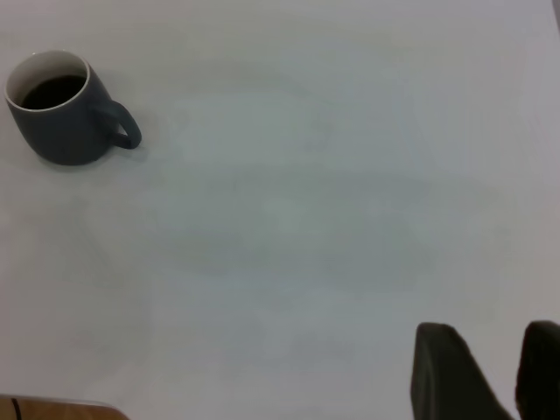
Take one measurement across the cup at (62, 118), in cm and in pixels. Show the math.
True size ≈ 9.9 cm
Edge pixels: (30, 145), (103, 84)
Size in pixels = √((103 − 30)² + (145 − 84)²) = 95 px
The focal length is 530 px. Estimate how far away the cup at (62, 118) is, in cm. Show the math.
Distance from the camera = focal length × true size ÷ size in pixels = 530 × 9.9 ÷ 95 = 55.2 cm
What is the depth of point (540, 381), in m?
0.12
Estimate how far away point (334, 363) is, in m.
0.47
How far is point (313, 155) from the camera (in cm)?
58.4
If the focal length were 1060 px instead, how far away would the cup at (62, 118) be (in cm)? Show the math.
Distance from the camera = focal length × true size ÷ size in pixels = 1060 × 9.9 ÷ 95 = 110.5 cm
